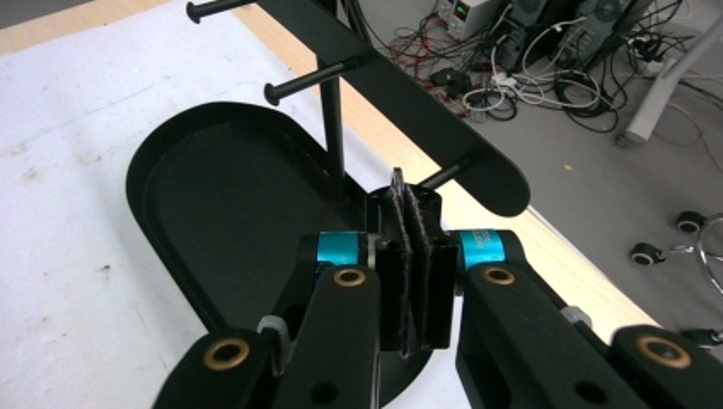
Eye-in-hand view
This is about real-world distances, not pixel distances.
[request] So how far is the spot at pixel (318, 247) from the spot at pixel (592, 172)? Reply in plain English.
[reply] Around 1558 mm.
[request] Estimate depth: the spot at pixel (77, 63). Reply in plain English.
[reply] About 402 mm from the camera.
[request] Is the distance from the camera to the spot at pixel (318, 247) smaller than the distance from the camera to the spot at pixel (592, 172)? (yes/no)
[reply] yes
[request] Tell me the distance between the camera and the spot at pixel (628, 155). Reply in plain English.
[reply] I'd say 1425 mm.
